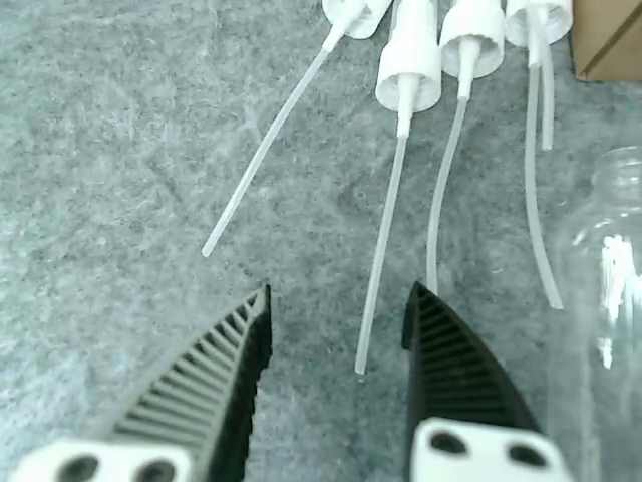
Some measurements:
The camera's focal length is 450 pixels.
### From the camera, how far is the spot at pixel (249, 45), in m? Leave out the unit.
0.189

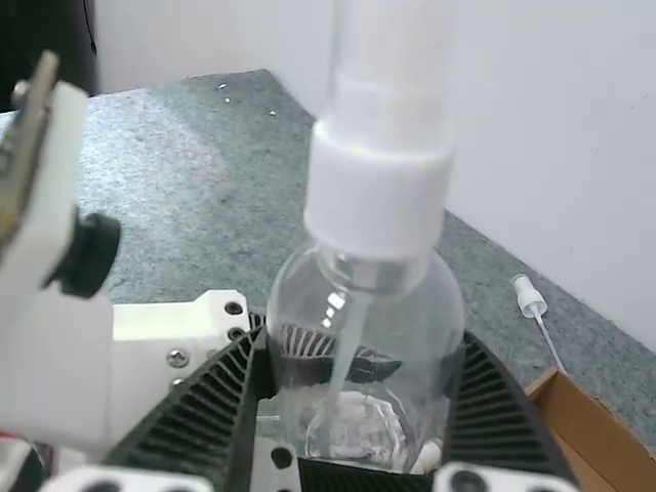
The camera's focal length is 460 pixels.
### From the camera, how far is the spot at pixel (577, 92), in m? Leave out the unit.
0.423

